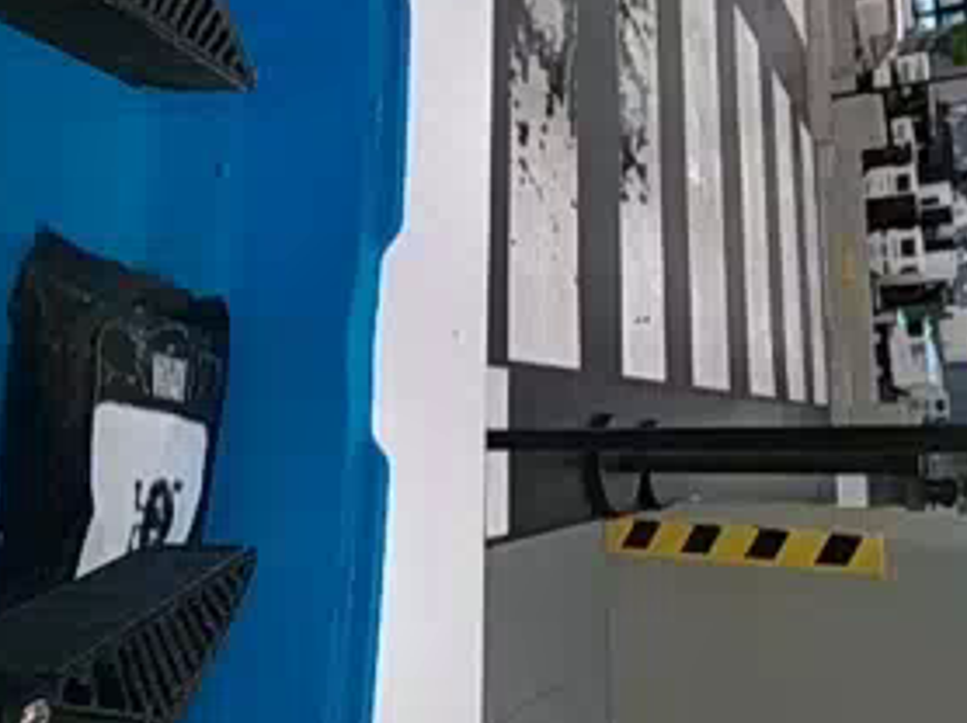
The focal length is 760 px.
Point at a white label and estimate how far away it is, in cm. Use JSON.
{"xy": [151, 446], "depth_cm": 23.9}
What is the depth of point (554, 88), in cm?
224.8
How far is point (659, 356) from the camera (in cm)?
281.6
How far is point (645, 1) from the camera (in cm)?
298.4
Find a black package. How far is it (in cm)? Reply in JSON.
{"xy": [120, 342], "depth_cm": 23.6}
